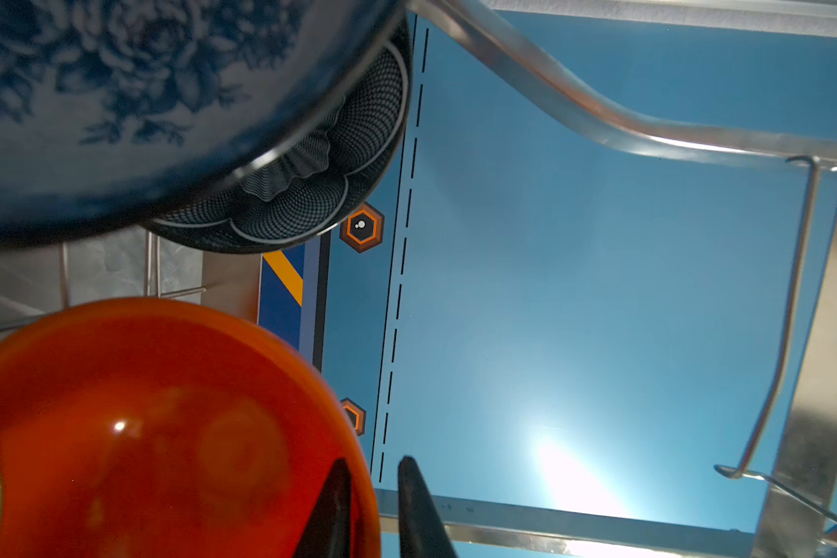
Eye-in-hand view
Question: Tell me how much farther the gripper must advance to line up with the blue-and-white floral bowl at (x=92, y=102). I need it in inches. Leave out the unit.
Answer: 0.6

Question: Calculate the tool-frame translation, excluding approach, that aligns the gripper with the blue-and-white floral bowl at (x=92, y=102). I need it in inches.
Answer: left 2.4 and up 3.5

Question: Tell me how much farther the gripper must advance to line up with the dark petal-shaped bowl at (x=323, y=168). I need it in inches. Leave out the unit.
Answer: 3.5

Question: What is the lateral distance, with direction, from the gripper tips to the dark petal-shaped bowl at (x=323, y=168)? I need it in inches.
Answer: left 1.0

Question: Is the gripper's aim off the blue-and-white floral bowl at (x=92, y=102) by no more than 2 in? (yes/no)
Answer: no

